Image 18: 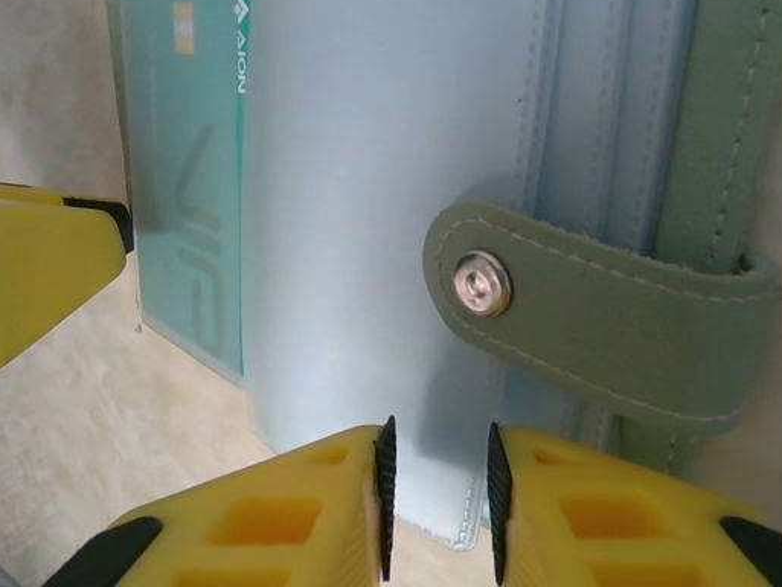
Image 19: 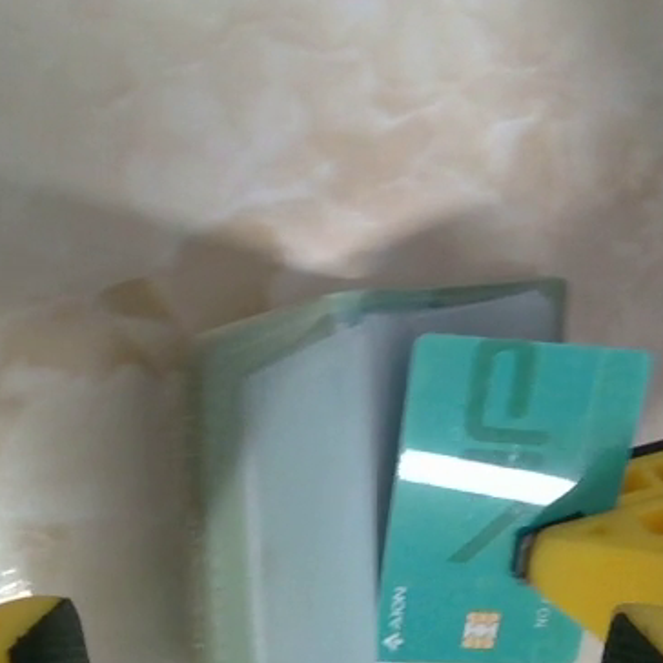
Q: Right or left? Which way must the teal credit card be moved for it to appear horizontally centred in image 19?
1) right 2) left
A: 2
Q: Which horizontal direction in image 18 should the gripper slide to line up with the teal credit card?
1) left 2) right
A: 1
